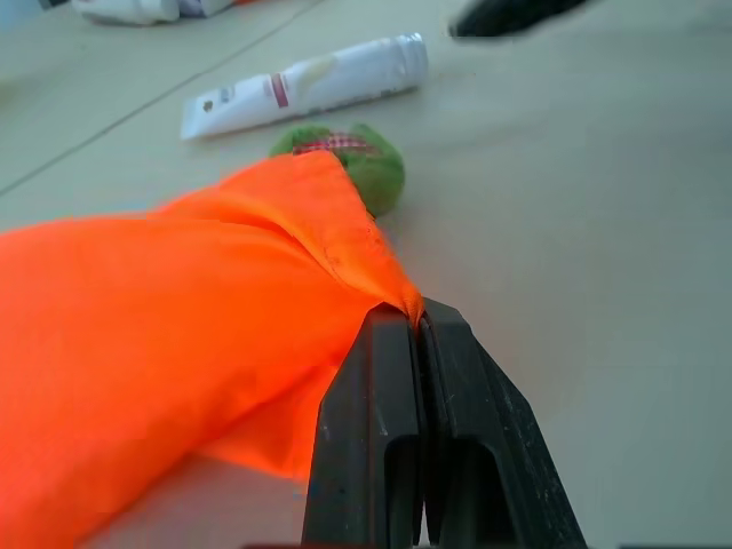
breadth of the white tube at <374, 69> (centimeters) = 3.1
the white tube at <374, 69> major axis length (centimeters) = 16.0
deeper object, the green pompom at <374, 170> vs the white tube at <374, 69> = white tube
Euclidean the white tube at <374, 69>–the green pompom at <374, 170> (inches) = 4.8
